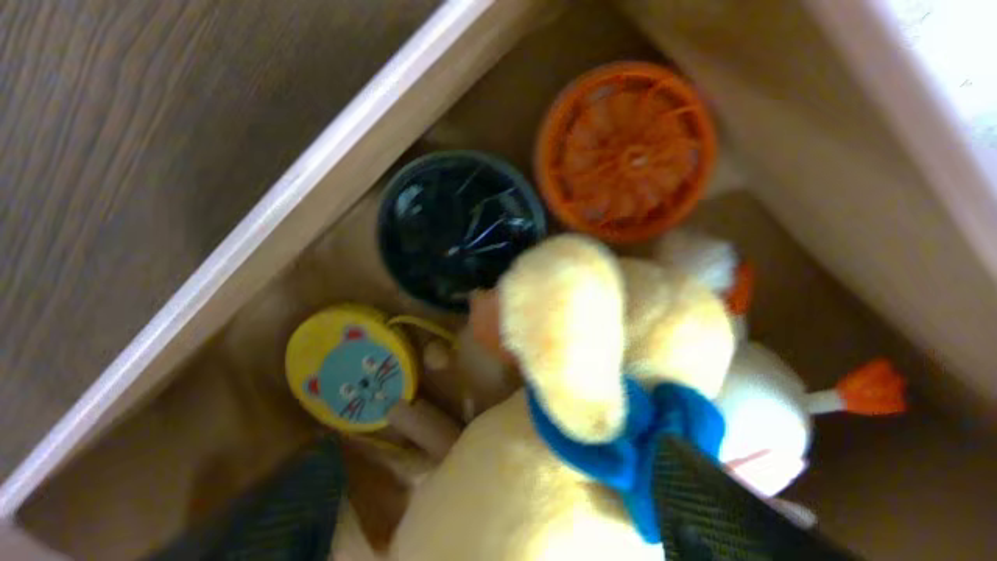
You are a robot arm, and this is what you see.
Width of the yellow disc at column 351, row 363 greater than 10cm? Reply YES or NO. NO
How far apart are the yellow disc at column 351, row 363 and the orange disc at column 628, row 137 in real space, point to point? Looks like 12.4cm.
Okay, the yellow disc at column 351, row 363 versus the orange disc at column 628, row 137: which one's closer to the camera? The orange disc, I think.
